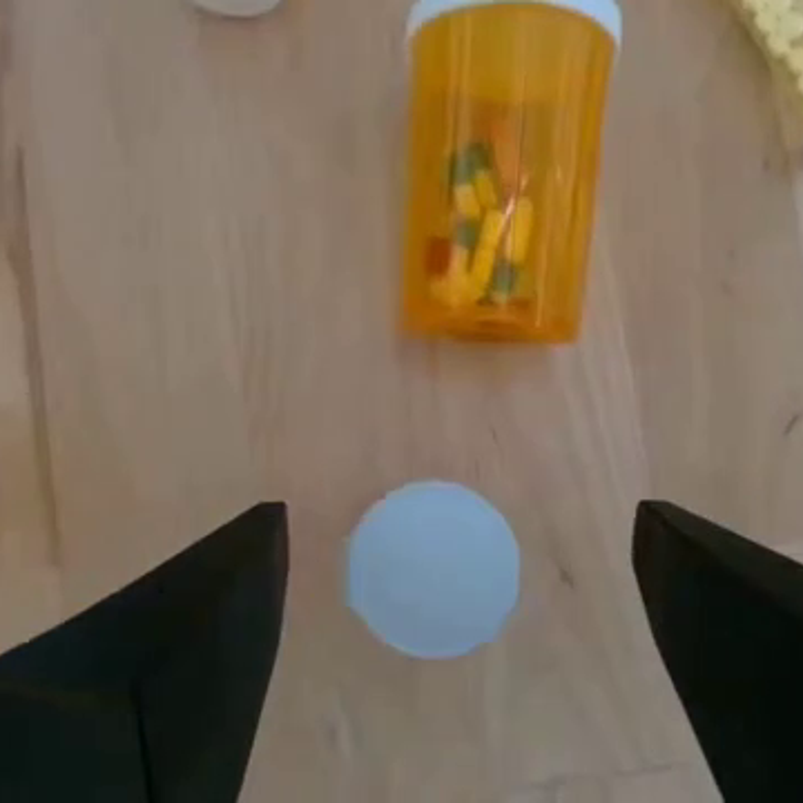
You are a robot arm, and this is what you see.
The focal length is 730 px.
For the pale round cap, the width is 1.0 in.
